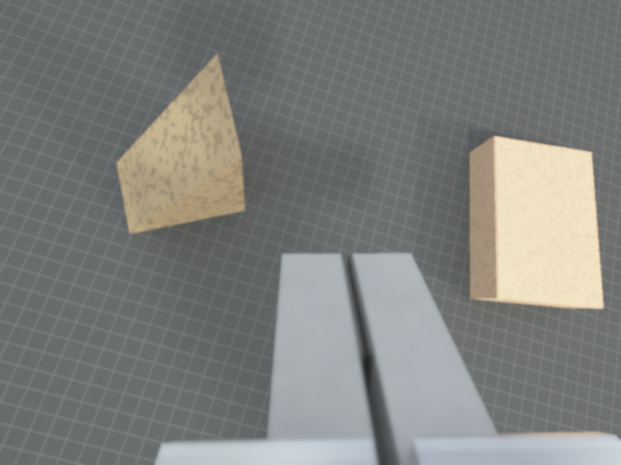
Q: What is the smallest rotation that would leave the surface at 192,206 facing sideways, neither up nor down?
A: 0 deg
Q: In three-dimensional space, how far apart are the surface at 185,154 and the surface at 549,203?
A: 8.0 in
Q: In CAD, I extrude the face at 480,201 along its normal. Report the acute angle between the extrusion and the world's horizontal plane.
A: 0 deg
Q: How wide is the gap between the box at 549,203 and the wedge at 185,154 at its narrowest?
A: 5.6 in
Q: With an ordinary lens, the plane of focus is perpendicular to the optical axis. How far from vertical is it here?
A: 76 deg
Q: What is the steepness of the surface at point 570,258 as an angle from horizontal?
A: 0 deg
